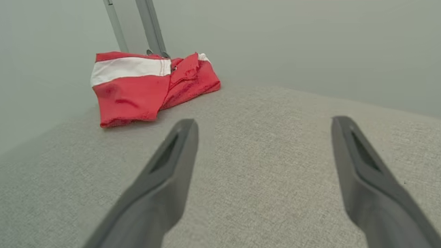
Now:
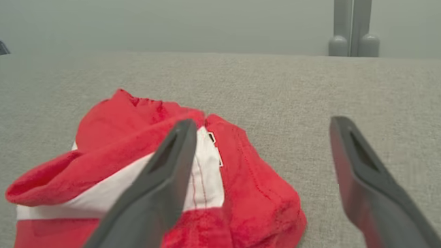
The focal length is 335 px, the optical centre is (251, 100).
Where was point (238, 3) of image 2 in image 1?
[407, 55]
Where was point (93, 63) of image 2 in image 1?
[271, 97]
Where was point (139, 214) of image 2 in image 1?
on the gripper
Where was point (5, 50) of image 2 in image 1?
hidden
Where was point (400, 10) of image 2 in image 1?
out of view
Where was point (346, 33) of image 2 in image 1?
out of view
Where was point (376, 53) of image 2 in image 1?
out of view
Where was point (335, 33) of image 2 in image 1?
out of view
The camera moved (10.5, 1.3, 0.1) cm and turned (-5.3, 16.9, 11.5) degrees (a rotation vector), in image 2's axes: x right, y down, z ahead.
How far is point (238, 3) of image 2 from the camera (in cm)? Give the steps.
Same point in image 1: (407, 55)
Lens distortion: small
Without the rotation = (407, 55) rotated by (5.3, -16.9, -11.5) degrees = (287, 9)
Shift in x = 287 − 238 = 49 px
Pixels from centre = 287 − 251 = 36 px
Depth = (focal length × move right − pixels from centre × move ahead) / shift = (335 × 10.5 − 36 × 0.1) / 49 = (3517.5 − 3.6) / 49 = 3513.9 / 49 = 71.7 cm
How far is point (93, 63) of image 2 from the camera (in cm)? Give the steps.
Same point in image 1: (271, 97)
Lens distortion: small
Without the rotation = (271, 97) rotated by (5.3, -16.9, -11.5) degrees = (167, 71)
Shift in x = 167 − 93 = 74 px
Pixels from centre = 167 − 251 = -84 px
Depth = (focal length × move right − pixels from centre × move ahead) / shift = (335 × 10.5 − (-84) × 0.1) / 74 = (3517.5 − (-8.4)) / 74 = 3525.9 / 74 = 47.6 cm
